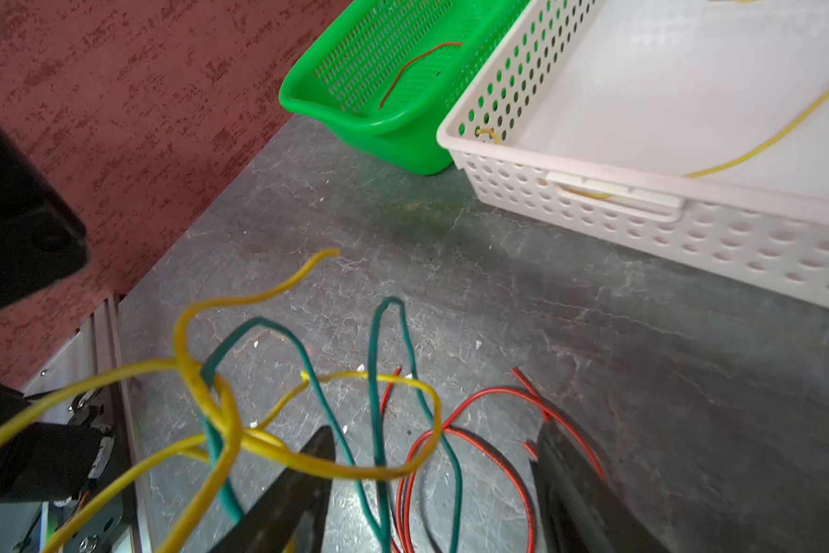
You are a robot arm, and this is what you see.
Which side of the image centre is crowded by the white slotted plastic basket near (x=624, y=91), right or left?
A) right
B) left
A

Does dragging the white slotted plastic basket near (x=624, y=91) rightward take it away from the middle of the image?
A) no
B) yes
B

